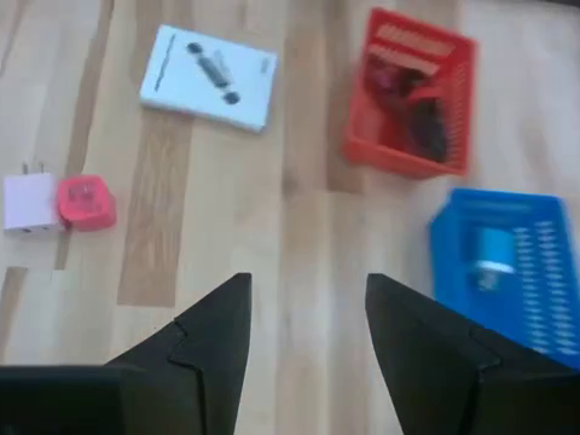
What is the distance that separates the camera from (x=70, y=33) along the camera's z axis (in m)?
0.372

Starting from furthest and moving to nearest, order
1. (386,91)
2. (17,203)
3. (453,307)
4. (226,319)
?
1. (386,91)
2. (453,307)
3. (17,203)
4. (226,319)

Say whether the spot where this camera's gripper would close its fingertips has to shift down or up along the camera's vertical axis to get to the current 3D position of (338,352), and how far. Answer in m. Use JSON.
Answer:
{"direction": "down", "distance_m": 0.098}

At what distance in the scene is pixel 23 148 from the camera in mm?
332

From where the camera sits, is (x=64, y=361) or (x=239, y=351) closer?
(x=239, y=351)

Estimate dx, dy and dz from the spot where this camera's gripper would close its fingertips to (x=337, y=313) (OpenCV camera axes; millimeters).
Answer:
(36, 66, 240)

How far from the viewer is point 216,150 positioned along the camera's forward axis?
369mm

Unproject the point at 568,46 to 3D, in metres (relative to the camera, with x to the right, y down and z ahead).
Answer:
(0.349, -0.215, 0.505)

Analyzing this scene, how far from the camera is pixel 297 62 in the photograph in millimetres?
416

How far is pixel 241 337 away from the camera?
0.086 m

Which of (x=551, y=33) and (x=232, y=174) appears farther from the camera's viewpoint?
(x=551, y=33)

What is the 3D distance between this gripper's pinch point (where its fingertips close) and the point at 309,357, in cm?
24.6

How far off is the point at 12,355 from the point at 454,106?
0.442m

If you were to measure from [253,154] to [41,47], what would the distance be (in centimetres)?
22.6

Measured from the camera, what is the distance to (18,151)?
33.0cm

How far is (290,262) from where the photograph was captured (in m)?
0.354

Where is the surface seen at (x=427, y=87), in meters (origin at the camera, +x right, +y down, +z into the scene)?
(0.134, -0.127, 0.389)

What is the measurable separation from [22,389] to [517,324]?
0.431 metres

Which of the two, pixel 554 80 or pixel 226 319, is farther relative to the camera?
pixel 554 80

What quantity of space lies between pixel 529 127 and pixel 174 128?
392 mm

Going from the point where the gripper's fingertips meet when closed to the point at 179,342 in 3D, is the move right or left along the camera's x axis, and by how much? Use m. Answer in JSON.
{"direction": "left", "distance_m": 0.024}

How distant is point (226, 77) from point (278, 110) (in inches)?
2.34

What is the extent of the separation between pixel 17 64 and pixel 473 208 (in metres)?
0.441

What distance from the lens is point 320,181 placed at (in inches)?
15.05

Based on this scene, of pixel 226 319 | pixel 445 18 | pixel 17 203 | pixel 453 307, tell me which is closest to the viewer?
pixel 226 319

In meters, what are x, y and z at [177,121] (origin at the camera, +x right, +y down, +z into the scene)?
(-0.108, -0.091, 0.369)

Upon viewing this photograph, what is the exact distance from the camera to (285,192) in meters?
0.372
